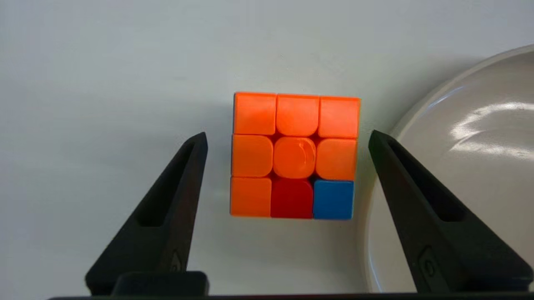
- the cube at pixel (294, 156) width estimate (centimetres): 5.7
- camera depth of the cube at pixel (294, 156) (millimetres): 121
